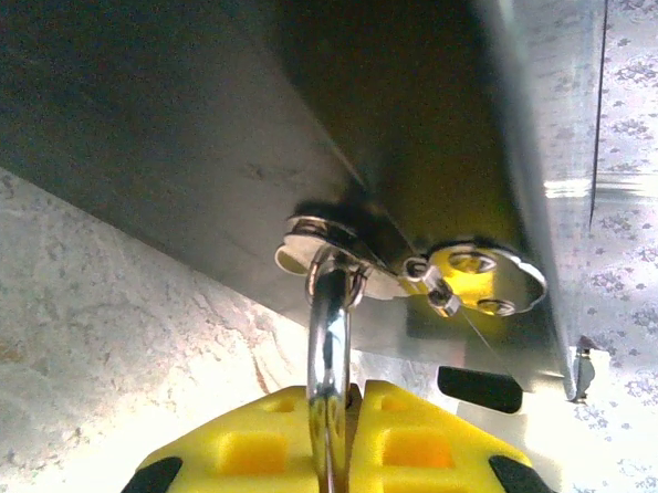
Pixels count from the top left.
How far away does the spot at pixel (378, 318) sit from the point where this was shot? 12.6 centimetres.
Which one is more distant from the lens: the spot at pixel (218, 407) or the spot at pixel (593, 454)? The spot at pixel (593, 454).
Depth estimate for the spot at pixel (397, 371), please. 25.9 centimetres.
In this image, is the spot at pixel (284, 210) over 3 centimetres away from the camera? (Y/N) Y.
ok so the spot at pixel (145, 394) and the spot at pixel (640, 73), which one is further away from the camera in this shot The spot at pixel (640, 73).
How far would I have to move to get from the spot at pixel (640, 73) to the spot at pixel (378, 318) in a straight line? 69.6 centimetres.
